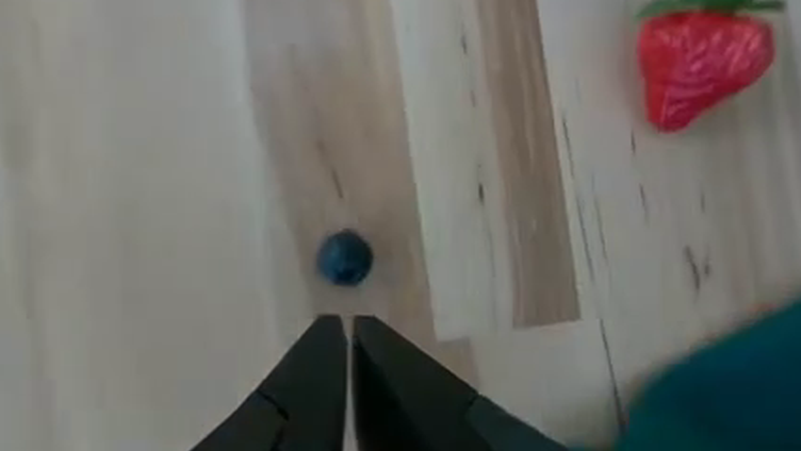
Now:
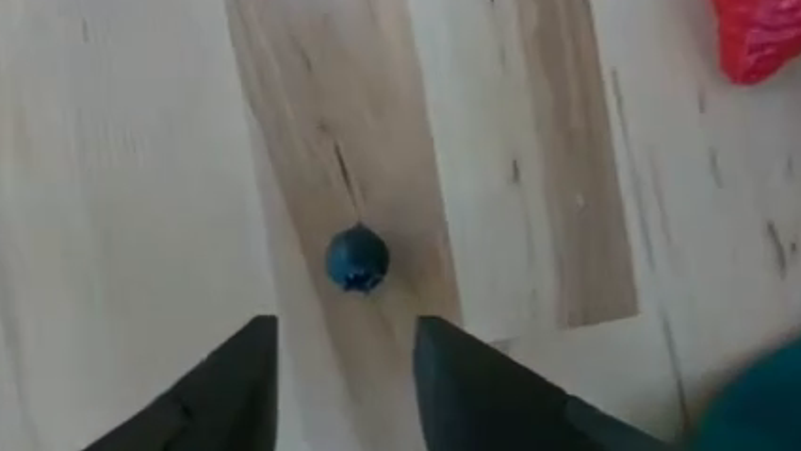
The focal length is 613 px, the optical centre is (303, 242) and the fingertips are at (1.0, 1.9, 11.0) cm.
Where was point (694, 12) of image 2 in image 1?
[626, 69]
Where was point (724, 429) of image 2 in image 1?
[650, 421]
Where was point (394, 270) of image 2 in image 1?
[377, 269]
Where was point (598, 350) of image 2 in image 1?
[545, 348]
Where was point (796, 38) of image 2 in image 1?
[703, 96]
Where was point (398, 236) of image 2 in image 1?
[380, 241]
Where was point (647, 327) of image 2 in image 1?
[587, 331]
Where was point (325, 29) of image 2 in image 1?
[326, 65]
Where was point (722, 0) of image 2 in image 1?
[648, 62]
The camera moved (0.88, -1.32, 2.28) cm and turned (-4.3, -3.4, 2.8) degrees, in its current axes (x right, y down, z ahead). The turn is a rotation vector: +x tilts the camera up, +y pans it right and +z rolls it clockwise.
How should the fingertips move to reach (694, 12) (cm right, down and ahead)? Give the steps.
Match in image 1: (626, 69)
Lens distortion: small
With the camera's turn undone = (626, 69) rotated by (4.3, 3.4, -2.8) degrees = (673, -6)
Shift in x = 673 − 694 = -21 px
Pixels from centre = 673 − 303 = 370 px
Depth = (focal length × move right − pixels from centre × move ahead) ÷ shift = (613 × 0.88 − 370 × 2.28) ÷ (-21) = (539.44 − 843.6) ÷ (-21) = -304.16 ÷ (-21) = 14.5 cm
Right of the camera ≈ 9.4 cm
Down from the camera ≈ -5.5 cm
Offset = (right, down, depth) − fingertips = (9.4, -5.5, 14.5) − (1.0, 1.9, 11.0) = (8.4, -7.4, 3.5) cm
Would closing now pinch that exact spot? no
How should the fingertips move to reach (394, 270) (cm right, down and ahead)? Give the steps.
Match in image 1: (377, 269)
Lens distortion: small
With the camera's turn undone = (377, 269) rotated by (4.3, 3.4, -2.8) degrees = (414, 218)
Shift in y = 218 − 270 = -52 px
Pixels from centre = 218 − 242 = -24 px
Depth = (focal length × move down − pixels from centre × move ahead) ÷ shift = (613 × (-1.32) − (-24) × 2.28) ÷ (-52) = (-809.16 − (-54.72)) ÷ (-52) = -754.44 ÷ (-52) = 14.5 cm
Right of the camera = (x − centre x) × depth ÷ focal length = (394 − 303) × 14.5 ÷ 613 = 2.2 cm
Down from the camera = (y − centre y) × depth ÷ focal length = (270 − 242) × 14.5 ÷ 613 = 0.7 cm
Offset = (right, down, depth) − fingertips = (2.2, 0.7, 14.5) − (1.0, 1.9, 11.0) = (1.2, -1.2, 3.5) cm
Would closing now pinch that exact spot? no
